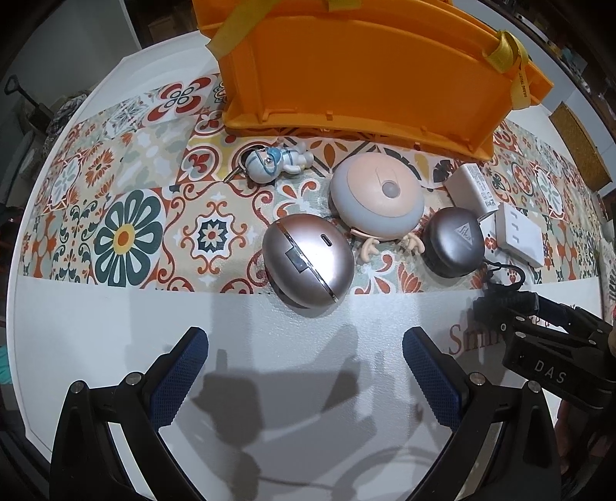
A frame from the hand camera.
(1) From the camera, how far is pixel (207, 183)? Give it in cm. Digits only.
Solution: 18.0
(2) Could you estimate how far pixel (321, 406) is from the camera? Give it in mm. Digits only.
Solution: 140
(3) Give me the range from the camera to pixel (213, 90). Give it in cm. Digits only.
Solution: 22.0
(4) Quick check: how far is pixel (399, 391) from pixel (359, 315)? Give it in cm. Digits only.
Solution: 6.6
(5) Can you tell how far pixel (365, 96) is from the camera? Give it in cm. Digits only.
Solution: 15.9
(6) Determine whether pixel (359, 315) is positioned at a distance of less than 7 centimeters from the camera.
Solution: no
